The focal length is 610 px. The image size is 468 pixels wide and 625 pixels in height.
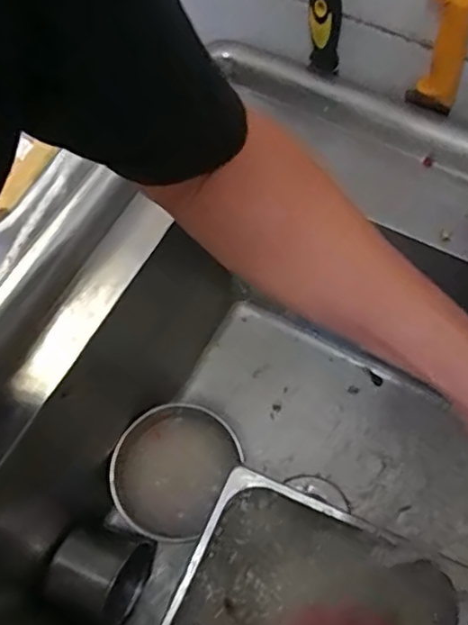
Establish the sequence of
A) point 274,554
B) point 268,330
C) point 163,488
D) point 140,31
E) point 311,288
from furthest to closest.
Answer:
point 268,330, point 163,488, point 274,554, point 311,288, point 140,31

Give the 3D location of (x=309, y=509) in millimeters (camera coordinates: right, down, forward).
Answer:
(93, 241, 747)

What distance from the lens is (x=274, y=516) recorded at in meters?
0.74

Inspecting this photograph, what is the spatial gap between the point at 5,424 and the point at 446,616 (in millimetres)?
523

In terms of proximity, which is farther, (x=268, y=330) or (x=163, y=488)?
(x=268, y=330)

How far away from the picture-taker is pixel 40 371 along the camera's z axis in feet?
1.93

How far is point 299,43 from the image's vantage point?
25.73 inches

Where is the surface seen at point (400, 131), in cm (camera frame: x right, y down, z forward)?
(18.2, -19.9, 65.0)

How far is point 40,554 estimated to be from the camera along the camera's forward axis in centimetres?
76.3

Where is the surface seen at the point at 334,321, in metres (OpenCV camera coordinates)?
(0.059, 0.005, 0.355)

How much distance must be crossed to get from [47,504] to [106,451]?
0.10 metres

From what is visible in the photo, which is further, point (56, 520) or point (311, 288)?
point (56, 520)

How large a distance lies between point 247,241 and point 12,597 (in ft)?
1.84

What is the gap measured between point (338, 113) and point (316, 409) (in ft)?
1.40

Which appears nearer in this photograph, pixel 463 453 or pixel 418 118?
pixel 418 118

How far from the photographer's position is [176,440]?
841 mm

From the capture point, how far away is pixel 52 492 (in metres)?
0.79

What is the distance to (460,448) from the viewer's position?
843mm

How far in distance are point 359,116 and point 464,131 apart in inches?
4.48

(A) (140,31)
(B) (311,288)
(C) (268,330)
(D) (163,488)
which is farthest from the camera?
(C) (268,330)

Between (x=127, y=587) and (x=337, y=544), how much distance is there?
0.27m

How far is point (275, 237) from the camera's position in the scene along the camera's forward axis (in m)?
0.37

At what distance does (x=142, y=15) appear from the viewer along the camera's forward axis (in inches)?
11.83
